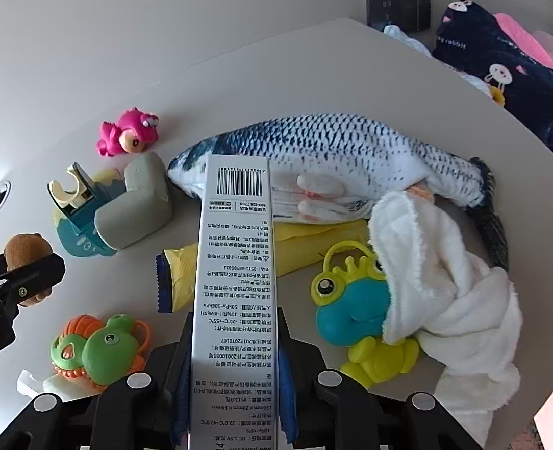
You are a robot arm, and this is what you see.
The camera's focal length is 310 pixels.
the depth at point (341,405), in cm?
Around 6.8cm.

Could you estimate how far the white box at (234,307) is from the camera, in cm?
Its depth is about 10.0cm.

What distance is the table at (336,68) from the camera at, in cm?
About 32.5cm.

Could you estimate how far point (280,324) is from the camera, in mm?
I'd estimate 105mm.

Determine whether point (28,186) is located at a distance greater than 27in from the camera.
No.

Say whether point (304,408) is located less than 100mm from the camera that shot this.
Yes.

